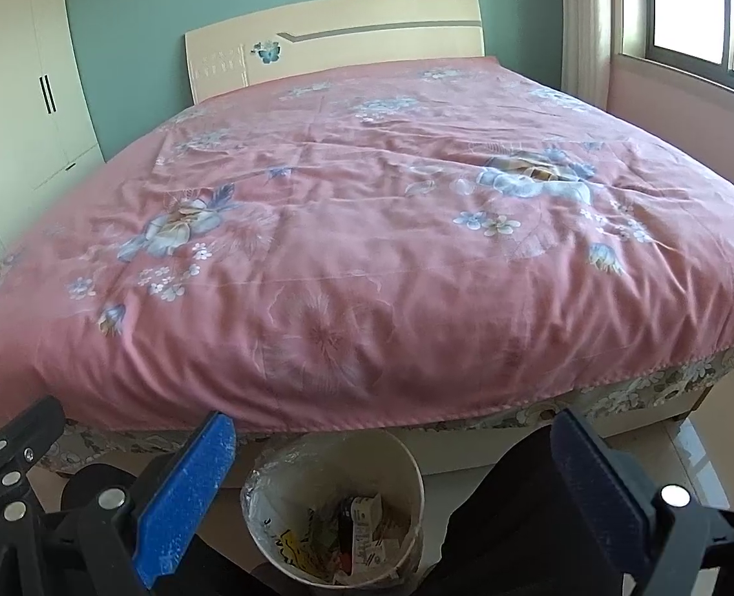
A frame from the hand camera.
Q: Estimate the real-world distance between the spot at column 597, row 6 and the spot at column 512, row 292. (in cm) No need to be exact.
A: Roughly 207 cm.
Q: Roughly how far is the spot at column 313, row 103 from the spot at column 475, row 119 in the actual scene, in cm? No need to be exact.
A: They're about 69 cm apart.
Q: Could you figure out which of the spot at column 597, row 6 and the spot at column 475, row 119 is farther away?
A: That would be the spot at column 597, row 6.
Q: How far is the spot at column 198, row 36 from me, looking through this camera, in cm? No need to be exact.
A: 185 cm, roughly.
